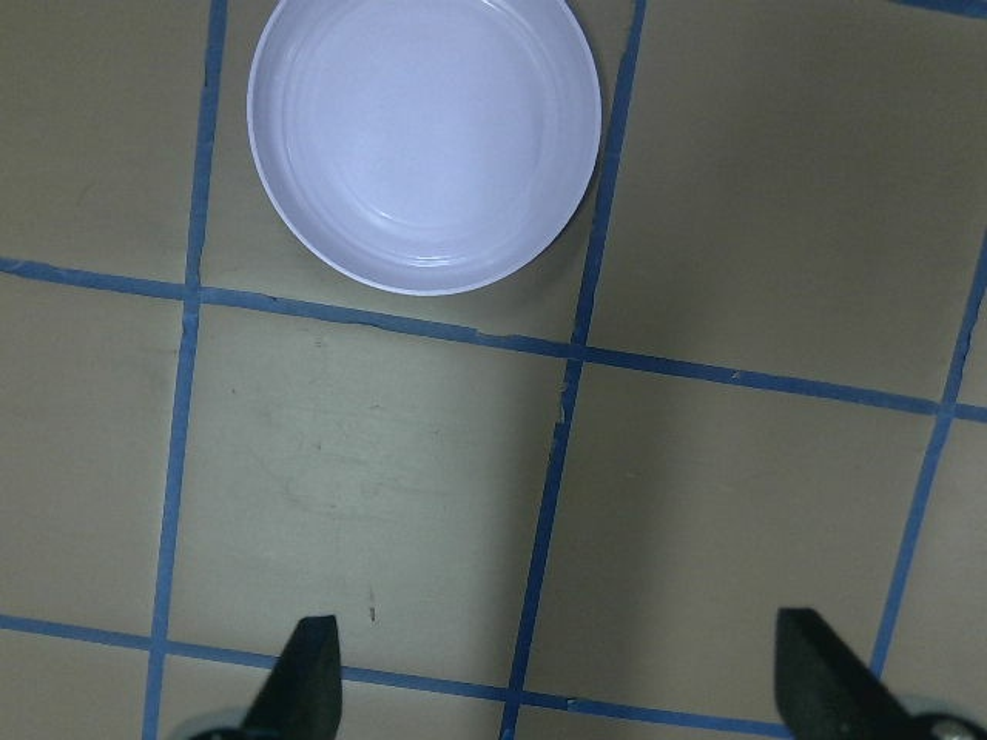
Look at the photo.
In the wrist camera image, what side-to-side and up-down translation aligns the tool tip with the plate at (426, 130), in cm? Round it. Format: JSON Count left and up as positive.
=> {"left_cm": 6, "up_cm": 17}
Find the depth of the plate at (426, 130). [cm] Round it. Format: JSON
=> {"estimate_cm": 43}
